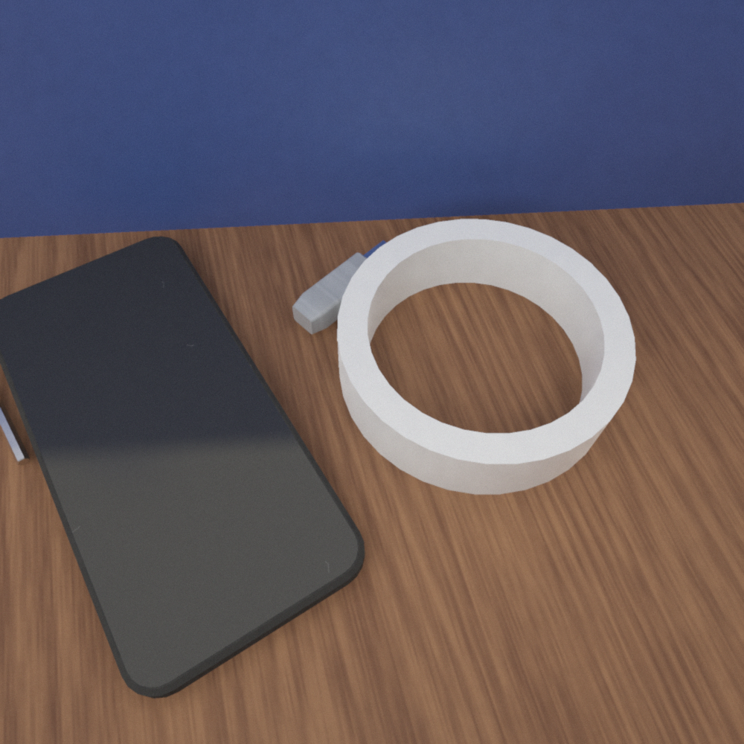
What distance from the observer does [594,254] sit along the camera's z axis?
0.255 meters

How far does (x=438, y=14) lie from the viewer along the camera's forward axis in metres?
0.192

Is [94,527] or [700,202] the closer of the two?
[94,527]

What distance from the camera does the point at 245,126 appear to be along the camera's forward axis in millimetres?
220

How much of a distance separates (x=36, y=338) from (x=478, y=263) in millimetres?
158

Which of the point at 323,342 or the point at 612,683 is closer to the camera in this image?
the point at 612,683

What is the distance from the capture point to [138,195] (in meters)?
0.242

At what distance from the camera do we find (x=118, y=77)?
0.201 meters

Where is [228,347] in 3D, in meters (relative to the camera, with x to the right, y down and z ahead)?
(-0.049, -0.009, 0.220)

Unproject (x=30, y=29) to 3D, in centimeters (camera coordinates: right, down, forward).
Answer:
(-9.9, -10.0, 18.6)

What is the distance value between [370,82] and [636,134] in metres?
0.102

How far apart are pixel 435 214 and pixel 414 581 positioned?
147mm

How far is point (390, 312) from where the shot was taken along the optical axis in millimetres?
239

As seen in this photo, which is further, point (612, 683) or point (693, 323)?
point (693, 323)

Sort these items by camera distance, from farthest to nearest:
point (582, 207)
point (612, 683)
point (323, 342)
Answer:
1. point (582, 207)
2. point (323, 342)
3. point (612, 683)

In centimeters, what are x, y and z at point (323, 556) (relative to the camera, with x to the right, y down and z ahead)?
(-1.4, 5.3, 18.3)

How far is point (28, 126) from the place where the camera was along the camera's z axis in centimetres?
21.3

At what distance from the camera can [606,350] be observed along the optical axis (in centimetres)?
20.2

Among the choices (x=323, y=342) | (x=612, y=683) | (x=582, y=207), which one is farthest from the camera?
(x=582, y=207)

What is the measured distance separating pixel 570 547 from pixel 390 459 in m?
0.061

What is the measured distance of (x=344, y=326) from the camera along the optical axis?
20.6 centimetres

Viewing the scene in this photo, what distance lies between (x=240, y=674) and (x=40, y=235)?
0.186 m

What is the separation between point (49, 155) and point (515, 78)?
16.2 cm
